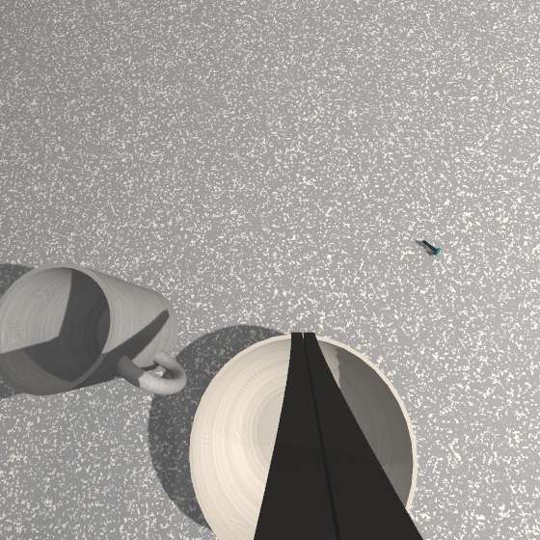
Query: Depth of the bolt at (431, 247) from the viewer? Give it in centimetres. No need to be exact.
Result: 27 centimetres from the camera.
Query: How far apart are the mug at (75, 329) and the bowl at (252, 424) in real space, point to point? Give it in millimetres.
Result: Around 162 millimetres.
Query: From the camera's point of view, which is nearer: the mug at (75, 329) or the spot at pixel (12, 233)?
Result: Going with the mug at (75, 329).
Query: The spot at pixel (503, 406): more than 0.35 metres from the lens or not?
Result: No
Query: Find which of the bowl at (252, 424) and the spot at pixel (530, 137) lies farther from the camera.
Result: The spot at pixel (530, 137), by depth.
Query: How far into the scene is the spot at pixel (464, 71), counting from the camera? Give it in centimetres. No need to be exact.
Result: 31 centimetres or so.
